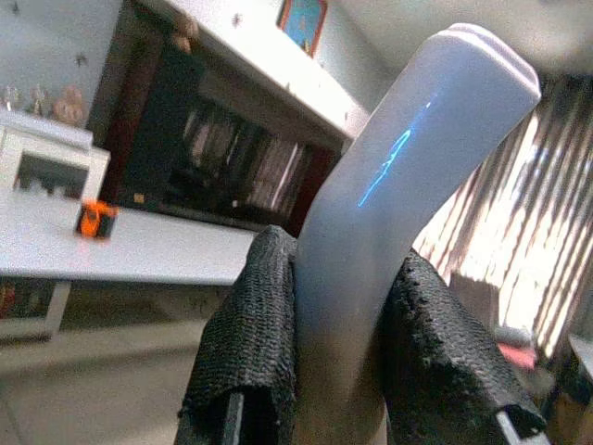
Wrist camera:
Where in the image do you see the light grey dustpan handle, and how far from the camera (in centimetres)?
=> (408, 168), 6.7 centimeters
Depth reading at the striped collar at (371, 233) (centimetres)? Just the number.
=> no striped collar in this image
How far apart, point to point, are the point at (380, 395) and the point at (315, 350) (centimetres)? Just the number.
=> 1.8
